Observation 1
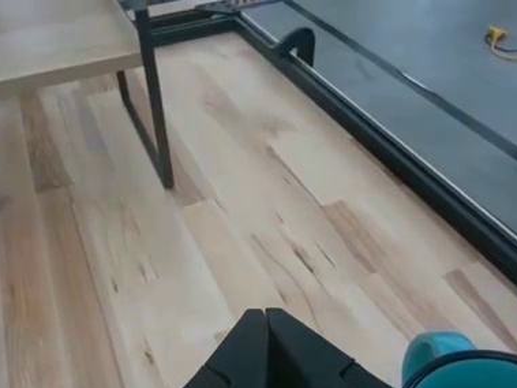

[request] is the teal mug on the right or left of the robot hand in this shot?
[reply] Right.
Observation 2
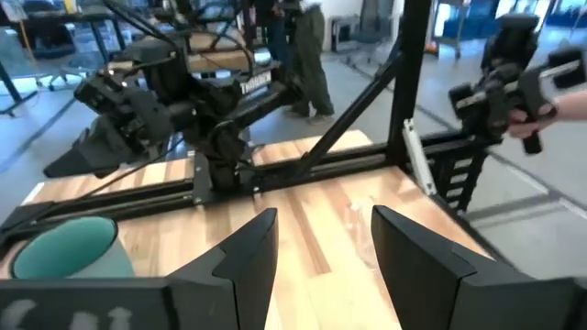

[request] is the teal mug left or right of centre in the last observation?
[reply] Left.
